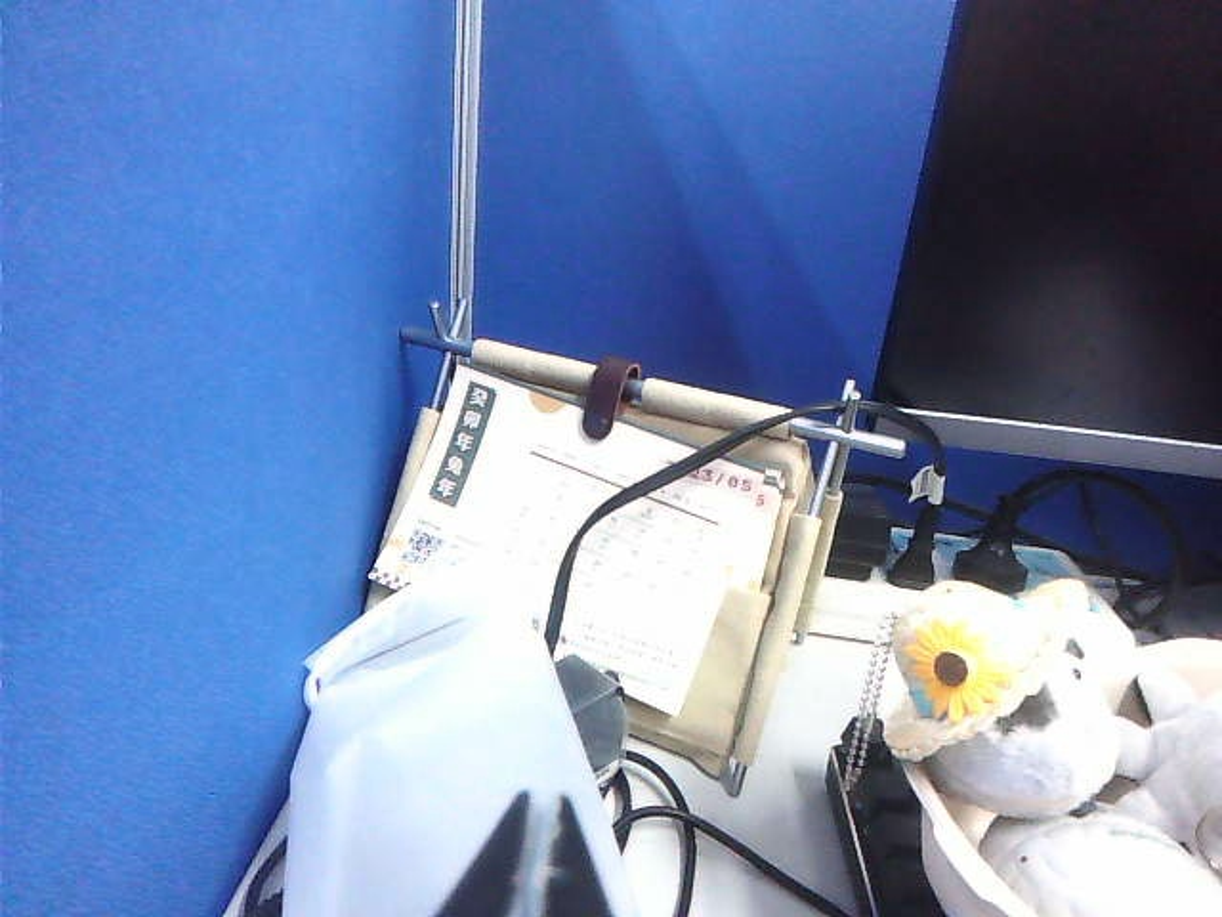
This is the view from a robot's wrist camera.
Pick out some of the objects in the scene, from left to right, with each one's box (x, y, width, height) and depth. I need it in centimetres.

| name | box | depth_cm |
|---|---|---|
| white plastic bag | [284, 585, 350, 332] | 30.5 |
| desk calendar | [370, 367, 413, 347] | 40.6 |
| black cable | [544, 401, 300, 254] | 36.9 |
| black cable | [615, 806, 238, 111] | 33.4 |
| black cable | [617, 751, 80, 166] | 32.5 |
| power strip | [810, 527, 273, 115] | 47.6 |
| black monitor | [874, 0, 348, 478] | 38.5 |
| white plush toy | [884, 581, 235, 237] | 23.5 |
| black power plug | [888, 504, 51, 84] | 47.9 |
| white basket | [905, 638, 317, 279] | 23.2 |
| black power plug | [953, 497, 74, 97] | 47.7 |
| white plush toy | [980, 810, 242, 107] | 23.2 |
| black cable | [1002, 468, 186, 159] | 49.9 |
| black cable | [1077, 481, 50, 125] | 56.8 |
| white plush toy | [1117, 671, 105, 189] | 28.7 |

